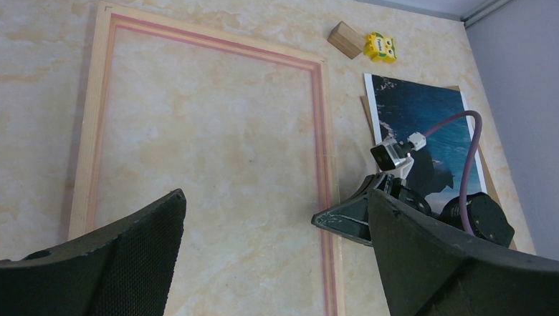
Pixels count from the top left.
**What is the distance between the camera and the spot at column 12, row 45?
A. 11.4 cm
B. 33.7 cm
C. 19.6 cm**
B

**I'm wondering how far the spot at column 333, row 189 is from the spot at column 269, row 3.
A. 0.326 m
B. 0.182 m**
A

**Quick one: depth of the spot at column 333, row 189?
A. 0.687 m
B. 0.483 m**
B

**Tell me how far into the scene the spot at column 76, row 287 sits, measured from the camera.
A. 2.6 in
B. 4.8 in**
A

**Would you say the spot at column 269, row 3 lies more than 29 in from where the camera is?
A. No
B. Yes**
A

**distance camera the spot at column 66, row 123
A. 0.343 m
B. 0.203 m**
A

